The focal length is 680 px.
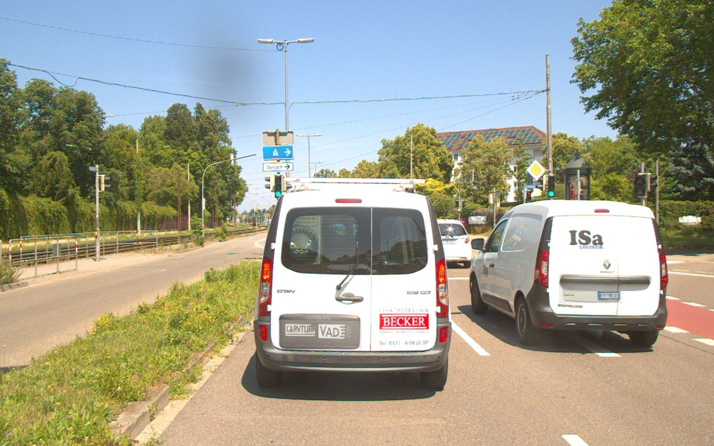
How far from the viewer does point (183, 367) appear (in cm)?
637

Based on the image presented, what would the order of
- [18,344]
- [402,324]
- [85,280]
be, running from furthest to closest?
[85,280], [18,344], [402,324]

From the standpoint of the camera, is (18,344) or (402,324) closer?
(402,324)

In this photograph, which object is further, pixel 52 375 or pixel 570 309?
pixel 570 309

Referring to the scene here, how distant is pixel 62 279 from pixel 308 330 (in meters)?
15.3

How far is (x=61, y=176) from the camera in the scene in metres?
55.1

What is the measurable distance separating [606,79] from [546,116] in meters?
4.62

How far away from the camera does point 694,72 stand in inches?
1410

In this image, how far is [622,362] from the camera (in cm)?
754

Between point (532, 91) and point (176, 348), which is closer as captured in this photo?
point (176, 348)

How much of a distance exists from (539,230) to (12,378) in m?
6.02

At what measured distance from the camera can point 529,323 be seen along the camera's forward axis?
822 cm

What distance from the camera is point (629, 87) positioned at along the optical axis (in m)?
42.5

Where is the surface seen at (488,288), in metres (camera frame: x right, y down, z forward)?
(2.05, 0.98, 10.67)

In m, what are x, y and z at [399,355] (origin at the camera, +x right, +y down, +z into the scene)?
(0.35, 1.04, 5.61)

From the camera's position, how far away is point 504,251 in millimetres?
9875

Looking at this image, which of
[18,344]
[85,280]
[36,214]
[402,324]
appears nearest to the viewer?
[402,324]

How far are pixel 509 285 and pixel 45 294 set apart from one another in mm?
10319

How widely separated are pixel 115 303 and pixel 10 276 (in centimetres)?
501

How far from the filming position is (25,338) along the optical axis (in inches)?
359

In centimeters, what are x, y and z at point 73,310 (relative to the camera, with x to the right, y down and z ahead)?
(-486, 144, 1167)

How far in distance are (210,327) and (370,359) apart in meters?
3.14

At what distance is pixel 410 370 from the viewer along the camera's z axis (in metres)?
5.62
